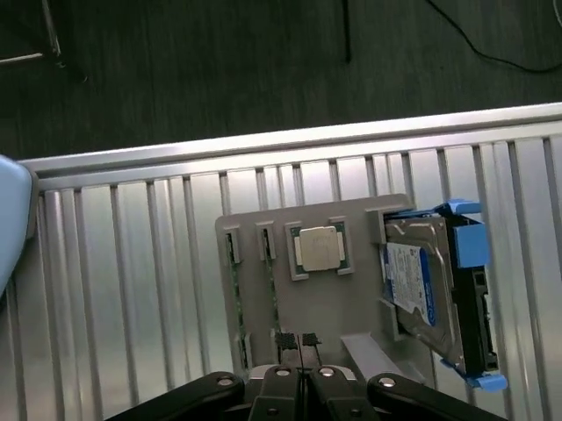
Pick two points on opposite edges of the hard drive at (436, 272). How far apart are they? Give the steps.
Physical span ~ 10.5 cm
Edge pixels: (431, 214), (444, 361)
Span in the image = sqrt((444 - 431)**2 + (361 - 214)**2) = 148 px
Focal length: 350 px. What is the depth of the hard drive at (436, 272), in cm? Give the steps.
Distance from the camera = focal length * physical span / span in the image = 350 * 10.5 / 148 = 24.8 cm
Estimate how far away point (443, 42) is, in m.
1.260
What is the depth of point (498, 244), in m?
0.376
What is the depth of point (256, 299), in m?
0.361
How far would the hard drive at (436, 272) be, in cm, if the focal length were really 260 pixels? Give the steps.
Distance from the camera = focal length * physical span / span in the image = 260 * 10.5 / 148 = 18.4 cm
